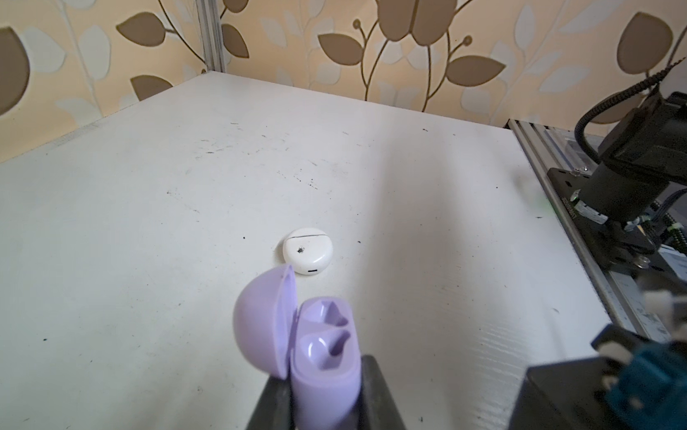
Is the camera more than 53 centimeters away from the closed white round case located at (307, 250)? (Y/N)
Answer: N
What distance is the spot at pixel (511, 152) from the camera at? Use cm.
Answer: 51.2 centimeters
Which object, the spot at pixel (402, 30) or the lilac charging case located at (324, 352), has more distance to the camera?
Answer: The spot at pixel (402, 30)
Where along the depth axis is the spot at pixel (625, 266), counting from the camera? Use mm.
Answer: 313 millimeters
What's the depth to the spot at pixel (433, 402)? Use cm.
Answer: 20.0 centimeters
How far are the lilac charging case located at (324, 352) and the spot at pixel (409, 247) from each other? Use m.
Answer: 0.240 meters
